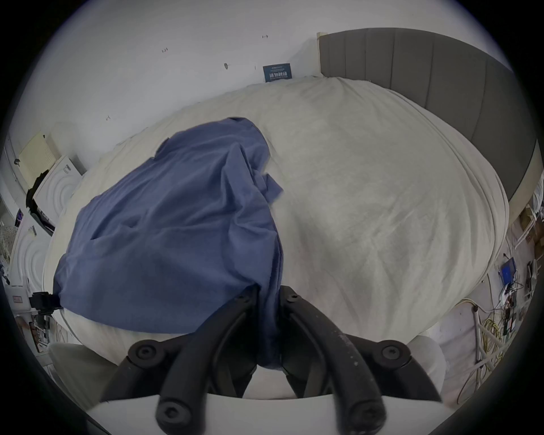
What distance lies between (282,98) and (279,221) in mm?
413

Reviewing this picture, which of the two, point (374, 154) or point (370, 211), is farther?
point (374, 154)

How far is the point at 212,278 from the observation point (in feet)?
0.448

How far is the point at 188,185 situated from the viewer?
19.8 cm

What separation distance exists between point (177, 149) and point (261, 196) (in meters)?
0.235

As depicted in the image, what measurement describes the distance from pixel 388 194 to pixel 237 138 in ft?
0.792

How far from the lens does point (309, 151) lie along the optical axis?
22.0 centimetres

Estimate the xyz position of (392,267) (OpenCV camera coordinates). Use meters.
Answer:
(0.111, 0.046, 0.116)

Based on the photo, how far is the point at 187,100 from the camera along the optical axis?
0.790 meters

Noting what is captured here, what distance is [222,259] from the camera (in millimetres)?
146

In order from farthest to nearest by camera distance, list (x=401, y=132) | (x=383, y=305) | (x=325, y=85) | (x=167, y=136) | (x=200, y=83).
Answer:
1. (x=200, y=83)
2. (x=325, y=85)
3. (x=167, y=136)
4. (x=401, y=132)
5. (x=383, y=305)

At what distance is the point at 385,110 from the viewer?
10.54 inches

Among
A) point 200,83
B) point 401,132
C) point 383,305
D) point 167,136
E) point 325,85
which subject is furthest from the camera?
point 200,83

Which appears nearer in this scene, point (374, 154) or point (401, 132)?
point (374, 154)

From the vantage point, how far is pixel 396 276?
112 millimetres

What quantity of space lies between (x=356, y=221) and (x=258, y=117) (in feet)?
1.007

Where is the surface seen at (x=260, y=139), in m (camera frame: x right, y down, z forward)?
(-0.020, -0.131, 0.247)

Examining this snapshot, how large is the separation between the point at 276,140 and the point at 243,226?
17.1cm

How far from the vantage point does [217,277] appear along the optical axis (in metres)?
0.136

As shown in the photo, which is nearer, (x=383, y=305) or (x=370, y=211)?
(x=383, y=305)

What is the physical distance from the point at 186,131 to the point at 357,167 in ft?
1.049

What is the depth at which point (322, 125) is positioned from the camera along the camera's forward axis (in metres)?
0.260

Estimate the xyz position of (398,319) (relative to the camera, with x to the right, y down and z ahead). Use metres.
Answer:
(0.110, 0.089, 0.093)
